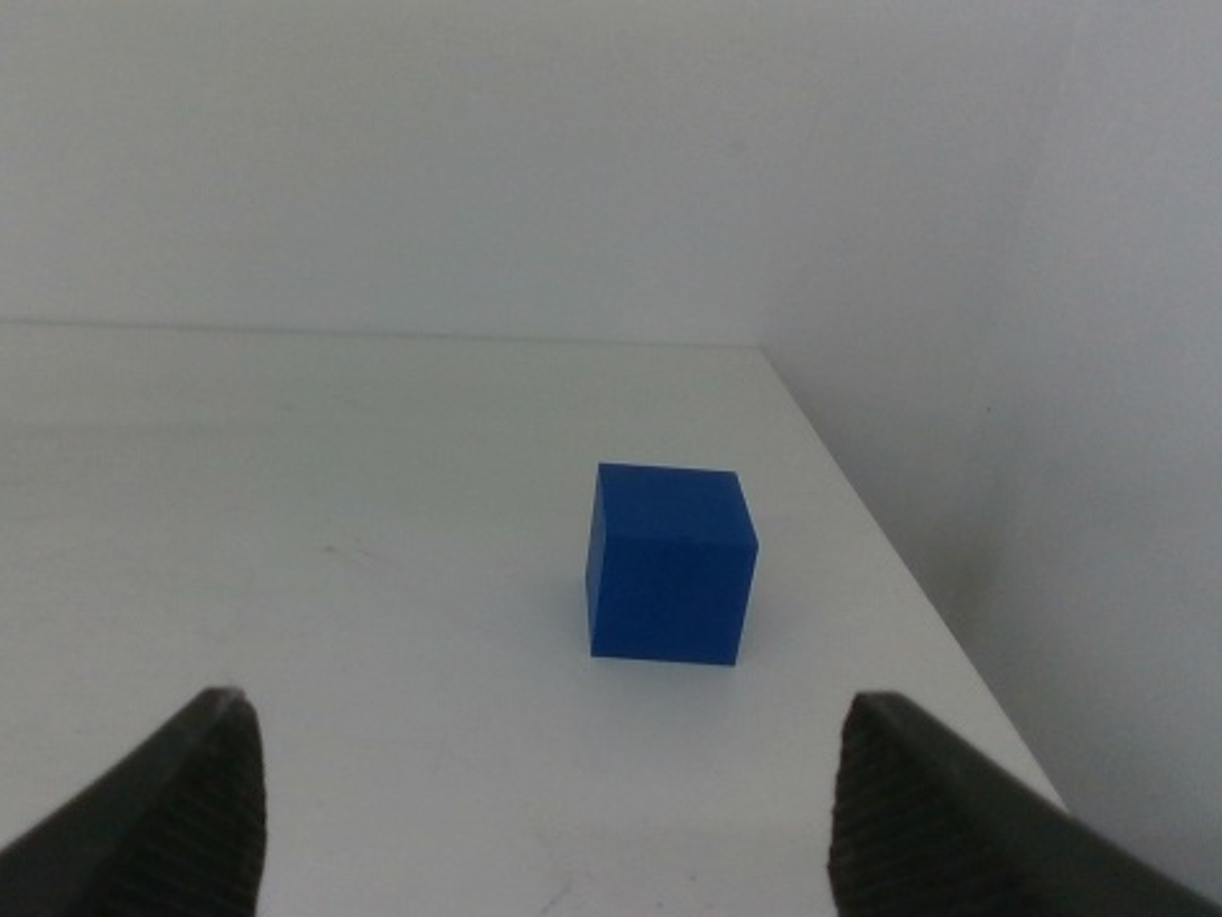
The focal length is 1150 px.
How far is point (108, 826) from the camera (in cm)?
8.7
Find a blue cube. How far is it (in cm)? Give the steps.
Location: (668, 561)
Edge pixels: (665, 662), (679, 469)
Apparent size = √((679 − 665)² + (662 − 469)²) = 194 px
Real size ≈ 6.8 cm
Distance from the camera = focal length × real size / apparent size = 1150 × 6.8 / 194 = 40.3 cm
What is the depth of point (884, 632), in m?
0.42
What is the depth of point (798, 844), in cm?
32.3
